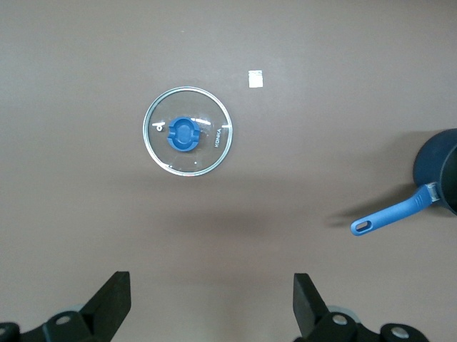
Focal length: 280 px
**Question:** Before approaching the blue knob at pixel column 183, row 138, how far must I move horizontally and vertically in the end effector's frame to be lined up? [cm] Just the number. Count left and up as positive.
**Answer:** 7.5, 9.6

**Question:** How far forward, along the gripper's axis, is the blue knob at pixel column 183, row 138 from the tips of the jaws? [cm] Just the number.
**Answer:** 34.0

